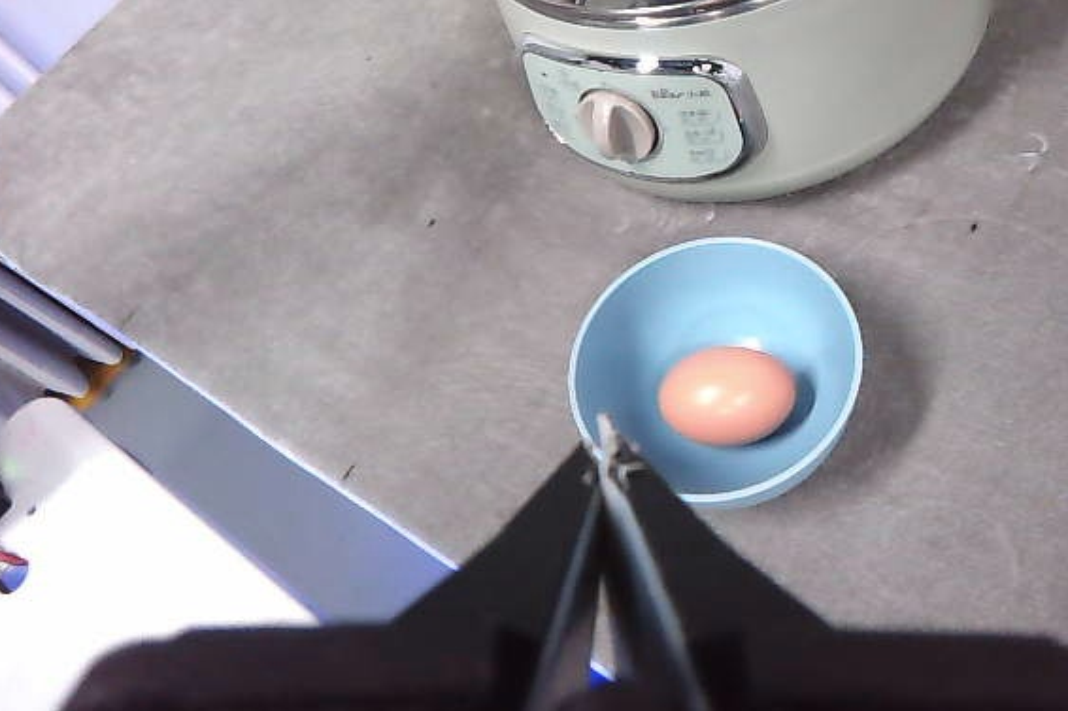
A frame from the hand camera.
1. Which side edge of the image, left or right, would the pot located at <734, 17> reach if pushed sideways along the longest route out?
Left
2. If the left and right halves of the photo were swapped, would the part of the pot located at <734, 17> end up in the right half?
No
